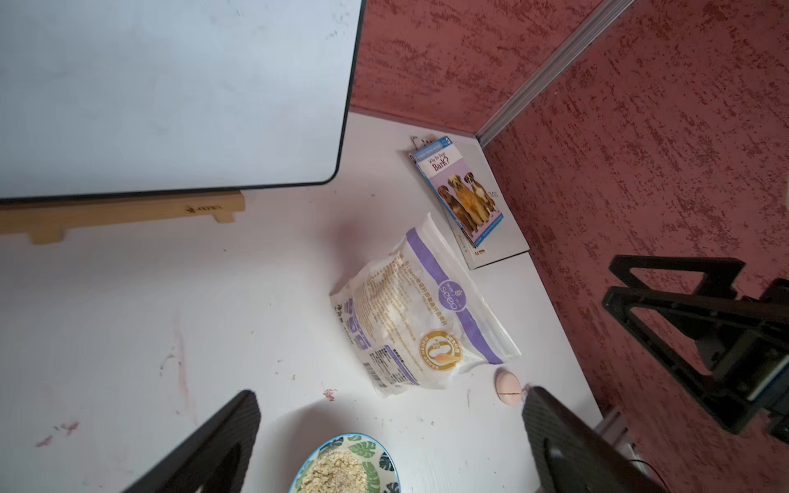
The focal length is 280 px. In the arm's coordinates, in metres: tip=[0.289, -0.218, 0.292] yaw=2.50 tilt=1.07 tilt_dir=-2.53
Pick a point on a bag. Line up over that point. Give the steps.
Bag: pixel (418, 324)
Where the gripper would land: (266, 409)
Gap right in the image ≈ 0.114 m
Gap up in the image ≈ 0.071 m
Image right, in the arm's axes = (cos(yaw), sin(yaw)) = (cos(2.50), sin(2.50)) = (-0.801, 0.598)
Image up, in the arm's axes = (-sin(yaw), cos(yaw)) = (-0.598, -0.801)
Move = gap right · image right + gap up · image up = 0.114 · (-0.801, 0.598) + 0.071 · (-0.598, -0.801) = (-0.134, 0.011) m
New position = tip + move = (0.289, -0.218) + (-0.134, 0.011) = (0.155, -0.207) m
Distance to move = √((-0.134)² + 0.011²) = 0.134 m
Already lined up (within 0.02 m)? 0.134 ≥ 0.02, so no
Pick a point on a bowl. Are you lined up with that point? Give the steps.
Bowl: pixel (346, 464)
Where the gripper would land: (266, 409)
Gap right in the image ≈ 0.089 m
Gap up in the image ≈ -0.049 m
Image right, in the arm's axes = (cos(yaw), sin(yaw)) = (cos(2.50), sin(2.50)) = (-0.801, 0.598)
Image up, in the arm's axes = (-sin(yaw), cos(yaw)) = (-0.598, -0.801)
Move = gap right · image right + gap up · image up = 0.089 · (-0.801, 0.598) + (-0.049) · (-0.598, -0.801) = (-0.042, 0.092) m
New position = tip + move = (0.289, -0.218) + (-0.042, 0.092) = (0.247, -0.126) m
Distance to move = √((-0.042)² + 0.092²) = 0.101 m
Lined up (within 0.02 m)? 0.101 ≥ 0.02, so no
